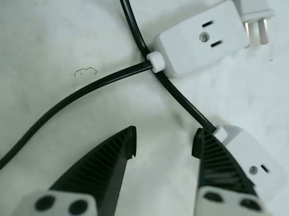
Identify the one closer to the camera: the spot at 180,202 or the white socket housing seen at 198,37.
The spot at 180,202 and the white socket housing seen at 198,37 differ in depth, and the closer of them is the white socket housing seen at 198,37.
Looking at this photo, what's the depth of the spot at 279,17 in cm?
The spot at 279,17 is at a depth of 14.1 centimetres.
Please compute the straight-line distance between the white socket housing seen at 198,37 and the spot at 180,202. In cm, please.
The white socket housing seen at 198,37 and the spot at 180,202 are 10.9 centimetres apart.
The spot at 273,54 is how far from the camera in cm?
The camera is separated from the spot at 273,54 by 14.2 centimetres.
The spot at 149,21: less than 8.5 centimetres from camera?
no
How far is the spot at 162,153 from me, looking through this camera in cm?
Measured from the camera, the spot at 162,153 is 13.9 centimetres away.
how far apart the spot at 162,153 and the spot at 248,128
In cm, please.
Between the spot at 162,153 and the spot at 248,128, the distance is 6.3 centimetres.
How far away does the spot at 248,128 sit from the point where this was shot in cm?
The z-distance from the camera to the spot at 248,128 is 14.5 centimetres.
